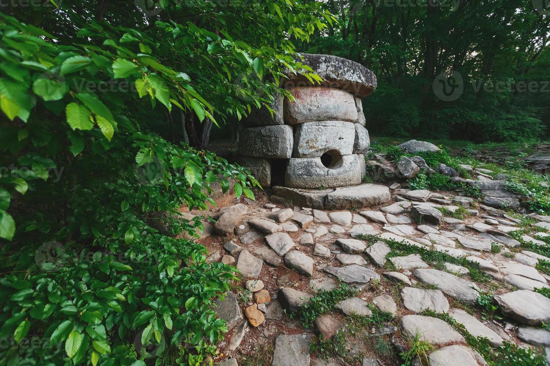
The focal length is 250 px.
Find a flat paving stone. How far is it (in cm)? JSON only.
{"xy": [448, 284], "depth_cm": 238.6}
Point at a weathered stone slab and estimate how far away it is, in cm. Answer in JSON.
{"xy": [335, 74], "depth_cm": 399.0}
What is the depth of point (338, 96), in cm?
431.1
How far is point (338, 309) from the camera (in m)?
2.175
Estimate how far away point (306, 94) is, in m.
4.148
